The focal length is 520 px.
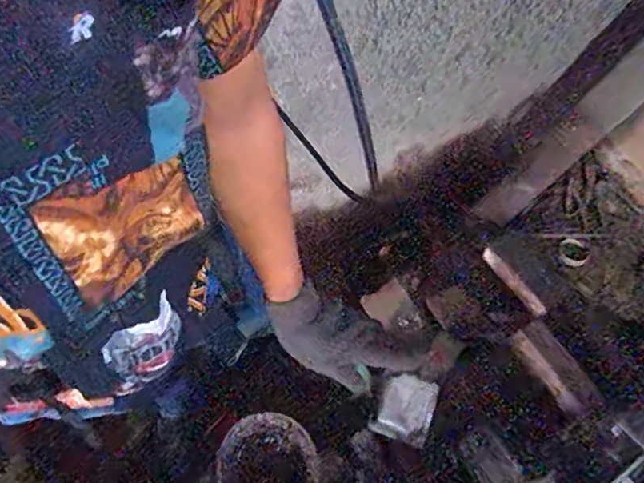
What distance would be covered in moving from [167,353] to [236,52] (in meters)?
0.306

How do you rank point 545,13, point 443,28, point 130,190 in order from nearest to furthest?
point 130,190 → point 443,28 → point 545,13

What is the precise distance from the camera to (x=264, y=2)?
0.325 metres

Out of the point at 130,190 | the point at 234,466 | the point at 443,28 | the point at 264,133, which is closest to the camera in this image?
the point at 130,190

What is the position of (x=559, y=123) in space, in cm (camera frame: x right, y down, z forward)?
(54.1, -27.0, 123.0)

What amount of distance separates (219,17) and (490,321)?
635mm

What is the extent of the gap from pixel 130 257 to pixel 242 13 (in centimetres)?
17.2

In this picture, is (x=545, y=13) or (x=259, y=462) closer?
(x=259, y=462)

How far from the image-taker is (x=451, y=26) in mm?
979

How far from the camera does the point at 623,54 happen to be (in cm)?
118.2

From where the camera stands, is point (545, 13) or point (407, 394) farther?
point (545, 13)

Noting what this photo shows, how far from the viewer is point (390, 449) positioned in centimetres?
64.9

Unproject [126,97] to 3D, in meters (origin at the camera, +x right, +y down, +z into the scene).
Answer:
(-0.092, -0.068, 0.242)

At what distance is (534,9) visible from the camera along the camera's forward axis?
1.060m

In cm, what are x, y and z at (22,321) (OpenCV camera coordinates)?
(-17.9, 4.8, 30.3)

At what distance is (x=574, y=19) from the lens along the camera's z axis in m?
1.105

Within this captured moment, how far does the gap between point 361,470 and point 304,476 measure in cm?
6.9

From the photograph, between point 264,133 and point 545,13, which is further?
point 545,13

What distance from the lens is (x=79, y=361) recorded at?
0.449 meters

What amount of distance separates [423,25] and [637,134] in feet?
2.976

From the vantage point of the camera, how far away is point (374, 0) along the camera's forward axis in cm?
81.8

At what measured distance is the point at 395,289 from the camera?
0.887 m

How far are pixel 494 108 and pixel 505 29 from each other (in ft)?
0.634
